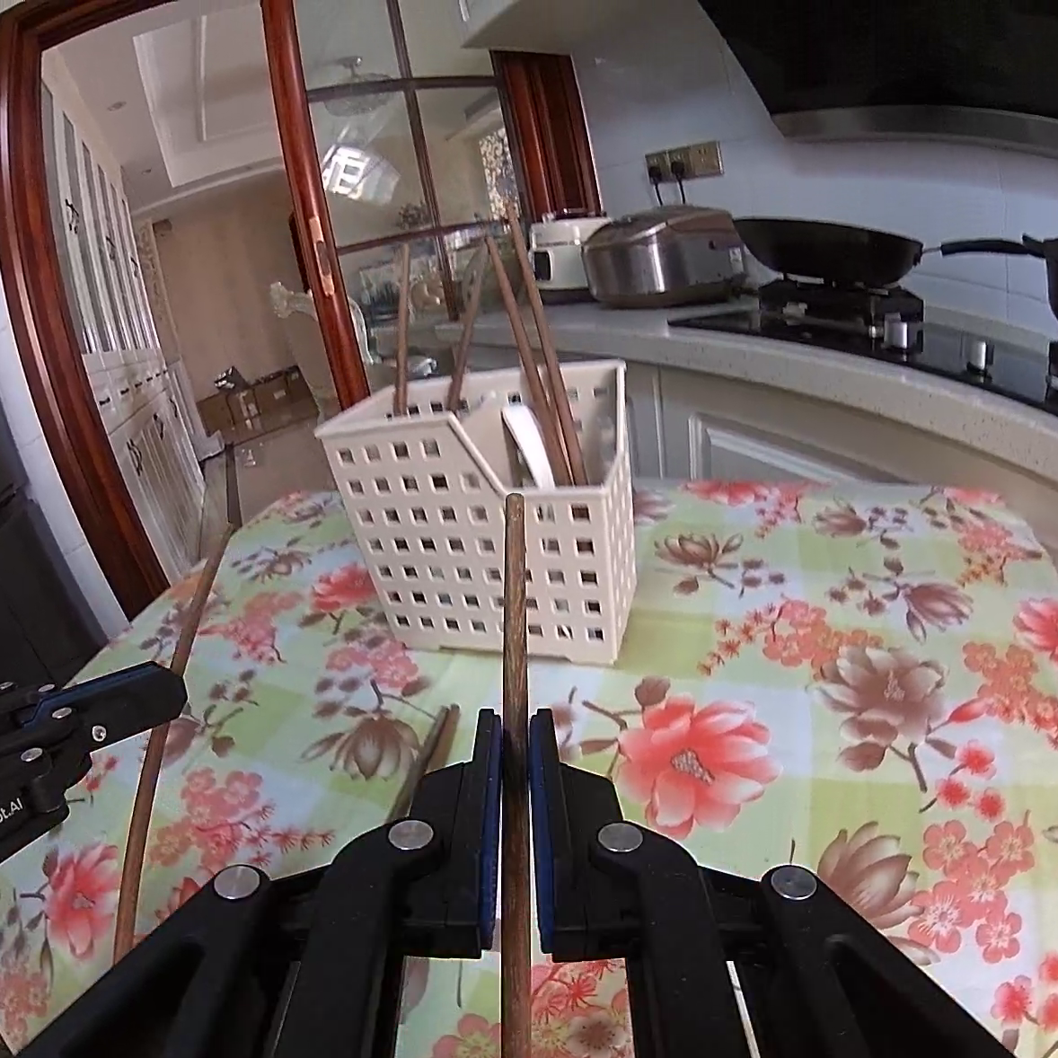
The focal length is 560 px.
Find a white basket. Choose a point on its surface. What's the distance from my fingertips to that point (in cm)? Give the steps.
Where the fingertips would meet: at (519, 746), depth ≈ 12.9 cm
White basket: at (422, 480), depth ≈ 26.7 cm
Forward = object depth − fingertip depth = 26.7 − 12.9 = 13.8 cm
Right of the fingertips ≈ -4.6 cm
Down from the fingertips ≈ -9.2 cm
Distance = √(forward² + right² + down²) = √(13.8² + (-4.6)² + (-9.2)²) = 17.2 cm
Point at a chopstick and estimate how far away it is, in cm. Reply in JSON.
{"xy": [547, 346], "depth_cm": 28.2}
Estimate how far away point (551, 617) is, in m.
0.295
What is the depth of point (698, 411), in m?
0.694
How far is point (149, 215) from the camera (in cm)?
332.0
